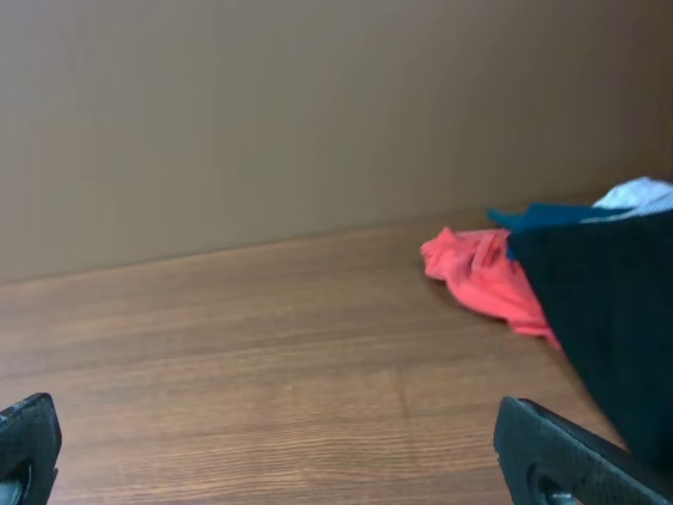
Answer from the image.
Query: What's nearer the camera in this picture, the surface at (386, 39) or the surface at (579, 362)?
Result: the surface at (579, 362)
Query: What's the camera's distance to the surface at (539, 317)?
Result: 39.8 cm
Query: Is the surface at (550, 156) more remote from the camera than the surface at (21, 366)? (yes/no)
Result: yes
Query: Would you say the surface at (76, 24) or the surface at (246, 383) is farther from the camera?
Result: the surface at (76, 24)
Query: How far from the surface at (550, 156) is the surface at (579, 362)?
Result: 34.9 cm
